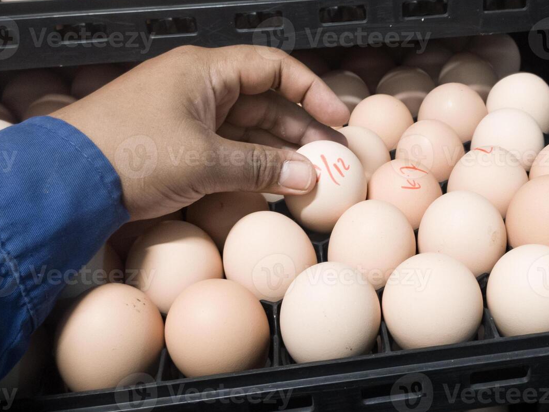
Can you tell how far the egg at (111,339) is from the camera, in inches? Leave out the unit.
12
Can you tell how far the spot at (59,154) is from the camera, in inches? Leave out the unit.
12
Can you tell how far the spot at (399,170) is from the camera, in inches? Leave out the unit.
15
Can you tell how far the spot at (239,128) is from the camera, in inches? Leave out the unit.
16
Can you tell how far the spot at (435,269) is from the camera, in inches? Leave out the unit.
13
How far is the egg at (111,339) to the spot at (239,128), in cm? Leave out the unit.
14
